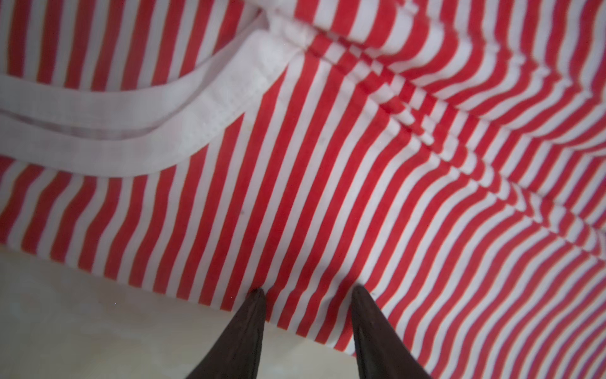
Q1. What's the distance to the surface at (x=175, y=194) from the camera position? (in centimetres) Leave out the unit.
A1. 8.1

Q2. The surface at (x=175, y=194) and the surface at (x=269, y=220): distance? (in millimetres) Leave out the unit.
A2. 37

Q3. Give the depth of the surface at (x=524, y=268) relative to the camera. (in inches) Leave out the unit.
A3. 3.9

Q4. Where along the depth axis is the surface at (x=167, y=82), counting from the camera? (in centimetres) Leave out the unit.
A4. 7.3

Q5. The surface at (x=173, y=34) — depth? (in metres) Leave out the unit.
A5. 0.069

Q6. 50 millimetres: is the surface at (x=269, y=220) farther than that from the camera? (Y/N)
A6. Y

